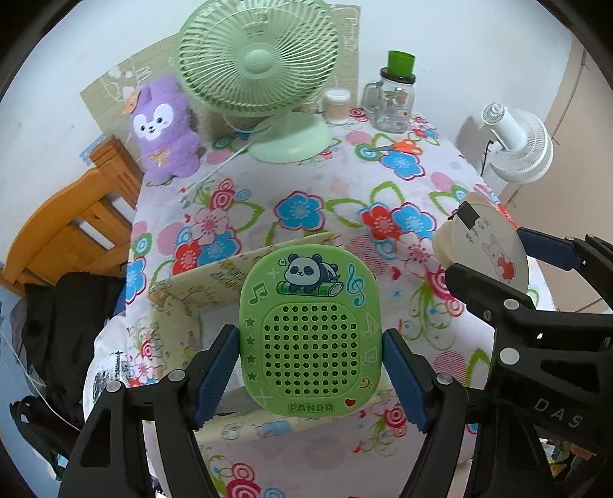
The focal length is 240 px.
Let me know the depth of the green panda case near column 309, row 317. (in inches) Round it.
4 inches
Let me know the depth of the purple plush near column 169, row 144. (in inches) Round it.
13 inches
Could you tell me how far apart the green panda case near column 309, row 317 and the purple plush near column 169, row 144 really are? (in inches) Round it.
17 inches
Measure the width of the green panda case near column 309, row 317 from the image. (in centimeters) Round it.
7 centimeters
